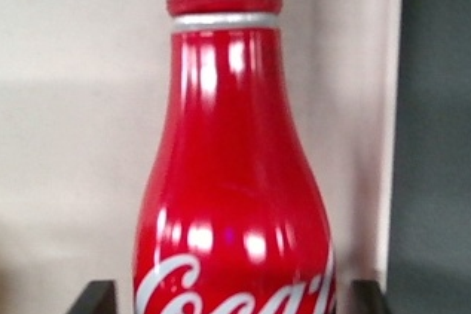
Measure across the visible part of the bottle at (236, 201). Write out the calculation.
Physical span ≈ 4.3 cm
Opposite edges: (143, 201), (321, 201)
Span in pixels = 321 - 143 = 178 px
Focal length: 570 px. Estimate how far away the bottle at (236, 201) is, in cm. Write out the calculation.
Distance from the camera = focal length · physical span / span in pixels = 570 · 4.3 / 178 = 13.8 cm
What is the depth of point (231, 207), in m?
0.129
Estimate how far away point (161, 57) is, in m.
0.176
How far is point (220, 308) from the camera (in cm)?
12.7
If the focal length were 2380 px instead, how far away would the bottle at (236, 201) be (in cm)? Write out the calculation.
Distance from the camera = focal length · physical span / span in pixels = 2380 · 4.3 / 178 = 57.5 cm
